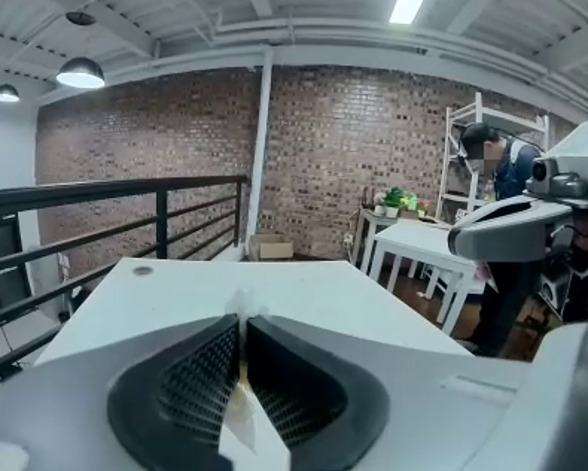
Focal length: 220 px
Input: Which is the more distant of the spot at pixel (66, 90) and the spot at pixel (128, 297)?
Output: the spot at pixel (66, 90)
Input: From this vantage point, how far off is the spot at pixel (90, 43) in cm?
Output: about 178 centimetres
Input: How far from the camera would you say the spot at pixel (349, 148) is in cm?
Output: about 250 centimetres
Input: For this image, determine the depth of the spot at pixel (204, 137). Use cm.
Output: about 258 centimetres
Input: Looking at this photo, what's the depth of the spot at pixel (310, 82) in cm?
Output: about 233 centimetres
Input: How far away does the spot at pixel (203, 307) sit from the point where this was shot in cm?
Output: about 47 centimetres
Input: Find the distance between the spot at pixel (203, 307) and the spot at pixel (310, 82). Use cm.
Output: about 273 centimetres
